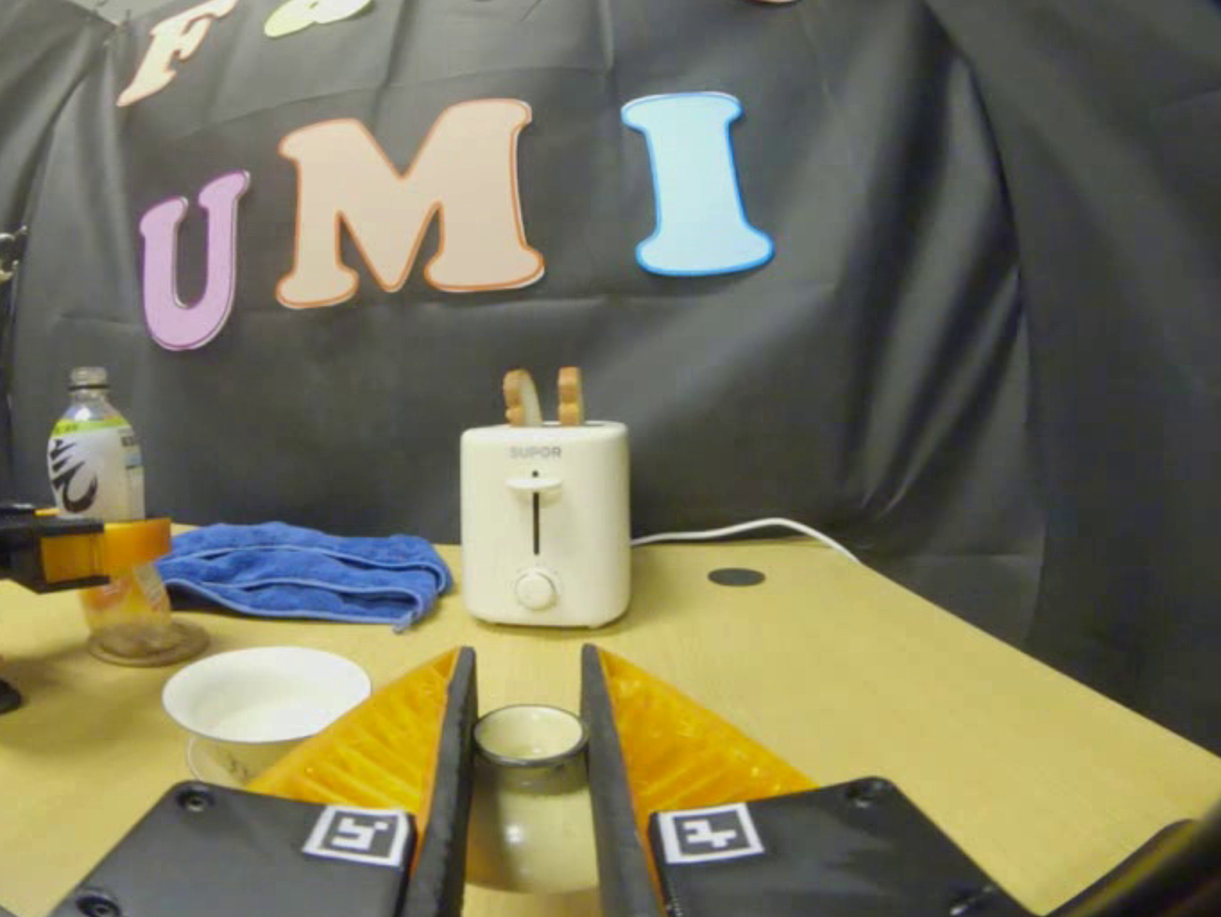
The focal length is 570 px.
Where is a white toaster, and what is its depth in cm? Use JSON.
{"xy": [545, 473], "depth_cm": 42.2}
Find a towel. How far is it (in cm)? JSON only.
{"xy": [283, 572], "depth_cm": 46.8}
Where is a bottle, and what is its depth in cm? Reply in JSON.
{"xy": [92, 441], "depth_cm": 27.9}
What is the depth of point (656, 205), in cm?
71.5
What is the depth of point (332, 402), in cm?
79.3
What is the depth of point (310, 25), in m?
0.788
